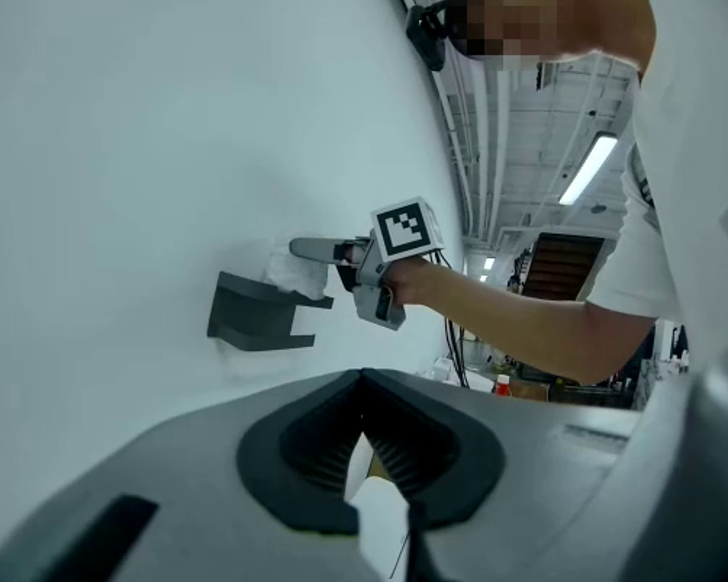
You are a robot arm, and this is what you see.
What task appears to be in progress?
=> Handling a white item at a wall-mounted grey bracket.
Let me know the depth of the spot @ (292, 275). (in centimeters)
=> 28.7cm
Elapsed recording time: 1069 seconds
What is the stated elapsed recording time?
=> The stated elapsed recording time is 1069 seconds.
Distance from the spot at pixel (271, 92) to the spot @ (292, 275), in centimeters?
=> 31.7cm
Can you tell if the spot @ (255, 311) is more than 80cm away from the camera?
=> no
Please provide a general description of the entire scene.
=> A person in a white short-sleeved top extends an arm towards a white surface, wearing or holding a grey gripping device fitted with a black-and-white marker cube. The device is next to a soft-looking white item and a dark grey bracket-like fixture. The background shows an indoor space with exposed ceiling pipes and bright strip lighting, and part of a grey and black gripper occupies the foreground.
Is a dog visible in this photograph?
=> No, none is visible.
